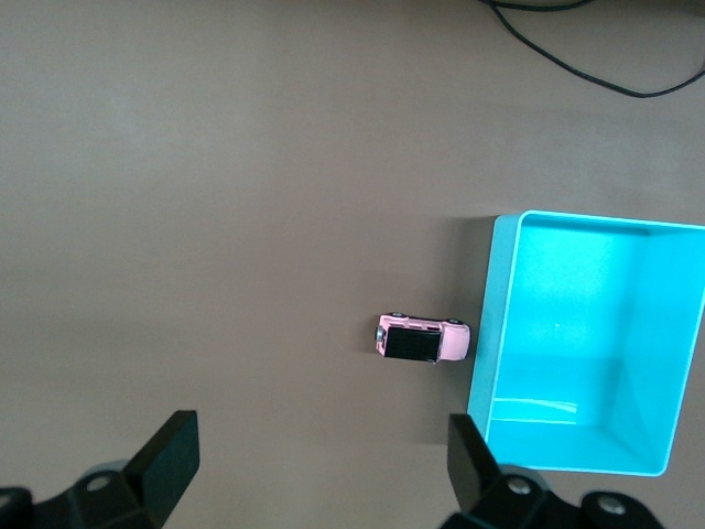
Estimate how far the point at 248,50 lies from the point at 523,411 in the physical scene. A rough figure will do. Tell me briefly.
Somewhere around 62 centimetres.
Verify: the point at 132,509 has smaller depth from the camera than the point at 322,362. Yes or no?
yes
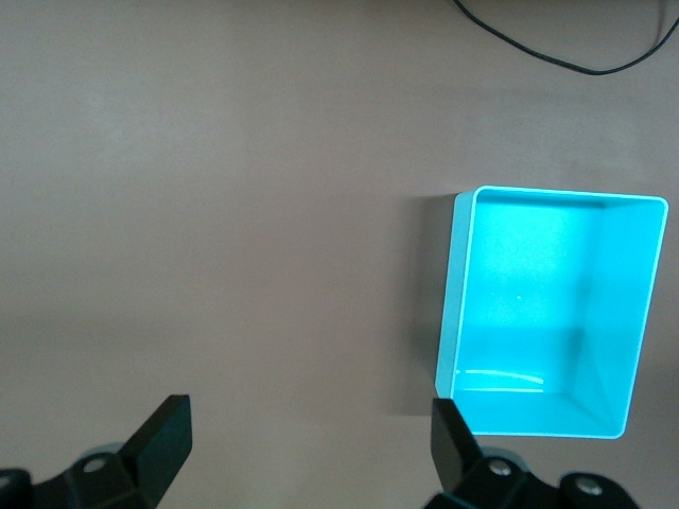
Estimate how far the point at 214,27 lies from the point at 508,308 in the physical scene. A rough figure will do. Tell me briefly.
Somewhere around 56 centimetres.
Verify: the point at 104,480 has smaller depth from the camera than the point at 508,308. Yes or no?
yes
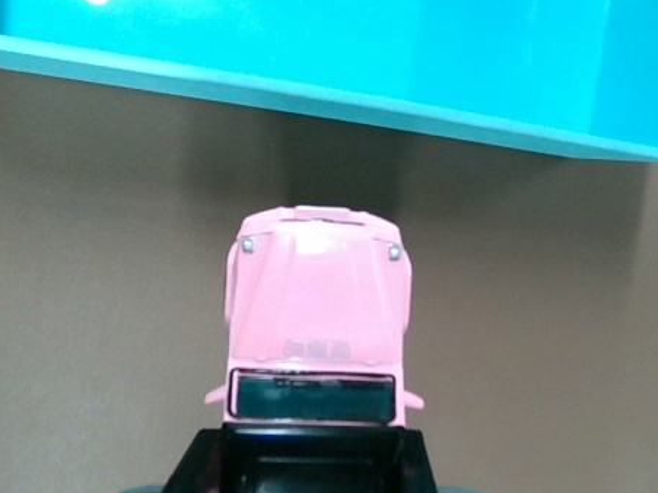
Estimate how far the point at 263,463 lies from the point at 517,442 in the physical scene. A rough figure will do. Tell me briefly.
Somewhere around 22 centimetres.
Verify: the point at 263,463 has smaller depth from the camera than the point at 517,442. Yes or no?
yes
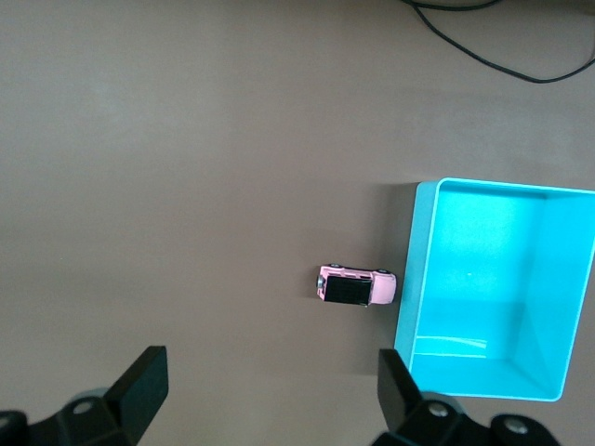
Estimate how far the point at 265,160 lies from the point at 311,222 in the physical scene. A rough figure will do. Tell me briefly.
Somewhere around 12 centimetres.
